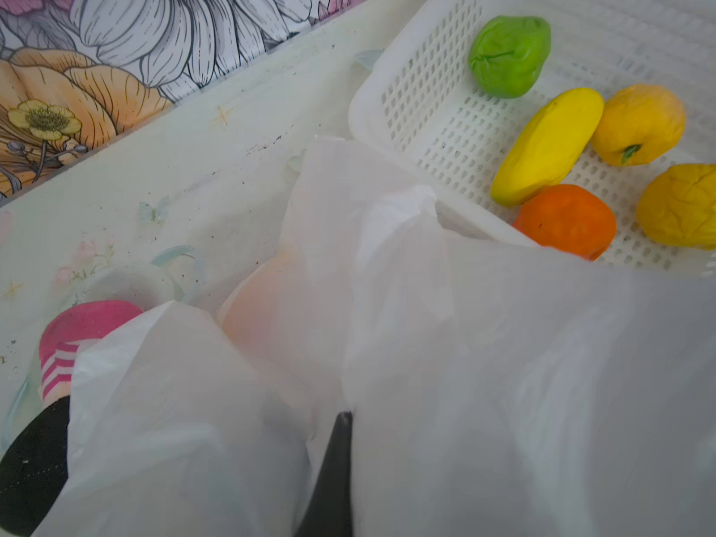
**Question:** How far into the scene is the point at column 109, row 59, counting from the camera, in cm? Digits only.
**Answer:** 35.7

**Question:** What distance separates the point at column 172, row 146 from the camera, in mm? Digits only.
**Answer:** 397

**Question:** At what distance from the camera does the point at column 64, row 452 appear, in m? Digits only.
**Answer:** 0.229

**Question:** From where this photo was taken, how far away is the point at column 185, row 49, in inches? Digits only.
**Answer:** 15.2

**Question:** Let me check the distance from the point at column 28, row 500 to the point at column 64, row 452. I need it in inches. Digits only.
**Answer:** 1.3

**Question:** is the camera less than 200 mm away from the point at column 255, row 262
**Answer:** no

